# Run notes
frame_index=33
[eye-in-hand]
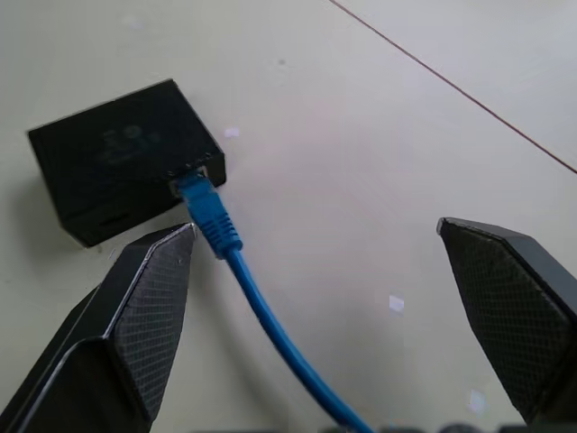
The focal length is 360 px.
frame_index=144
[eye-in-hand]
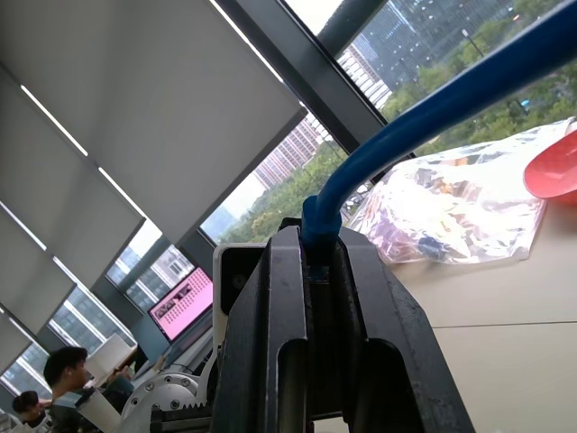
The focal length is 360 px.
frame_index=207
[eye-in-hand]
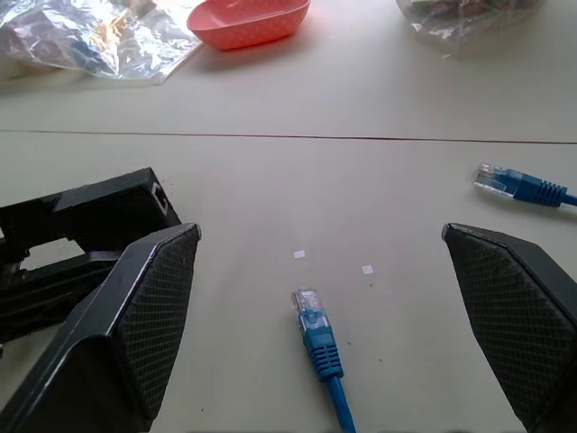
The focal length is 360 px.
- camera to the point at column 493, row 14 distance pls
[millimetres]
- ~311 millimeters
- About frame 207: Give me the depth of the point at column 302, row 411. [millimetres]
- ~134 millimeters
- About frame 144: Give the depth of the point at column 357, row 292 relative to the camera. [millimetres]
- ~66 millimeters
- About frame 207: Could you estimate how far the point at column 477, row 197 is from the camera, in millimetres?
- ~187 millimeters
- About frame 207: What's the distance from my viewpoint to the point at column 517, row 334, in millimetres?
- ~69 millimeters
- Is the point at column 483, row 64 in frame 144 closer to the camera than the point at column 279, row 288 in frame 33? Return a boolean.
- true
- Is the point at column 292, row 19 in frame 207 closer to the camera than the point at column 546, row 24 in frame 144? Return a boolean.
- false
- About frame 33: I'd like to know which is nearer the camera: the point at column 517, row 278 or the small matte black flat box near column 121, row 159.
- the point at column 517, row 278
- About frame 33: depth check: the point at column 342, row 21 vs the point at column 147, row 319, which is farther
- the point at column 342, row 21
